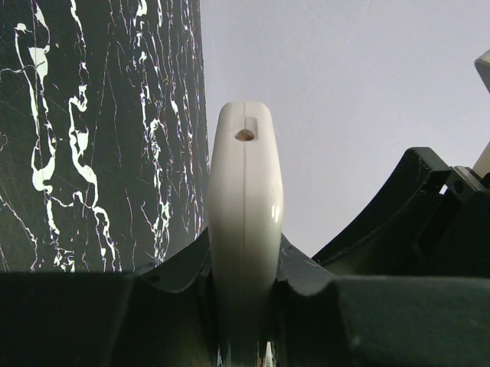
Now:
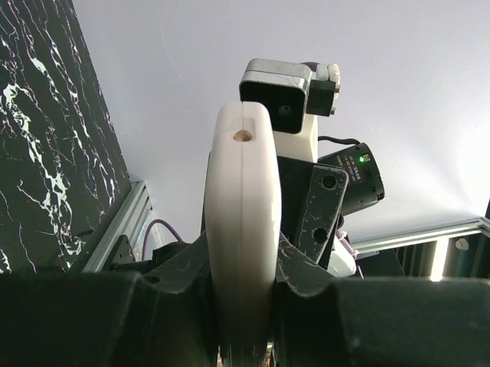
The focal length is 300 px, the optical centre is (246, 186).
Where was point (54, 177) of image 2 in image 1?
[164, 205]
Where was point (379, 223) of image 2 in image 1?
hidden
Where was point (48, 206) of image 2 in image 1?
[155, 230]
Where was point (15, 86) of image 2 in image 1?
[158, 120]
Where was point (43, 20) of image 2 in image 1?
[184, 72]
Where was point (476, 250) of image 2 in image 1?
out of view
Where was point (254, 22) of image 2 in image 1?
[357, 93]
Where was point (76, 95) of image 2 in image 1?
[191, 135]
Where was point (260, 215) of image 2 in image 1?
moved
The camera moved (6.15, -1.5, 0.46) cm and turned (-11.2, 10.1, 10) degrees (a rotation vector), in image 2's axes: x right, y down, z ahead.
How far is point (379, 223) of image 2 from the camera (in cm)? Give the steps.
Same point in image 1: hidden, so can't triangulate
Depth ≈ 84.3 cm
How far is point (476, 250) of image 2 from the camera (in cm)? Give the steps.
Same point in image 1: out of view, so can't triangulate
Depth ≈ 243.9 cm
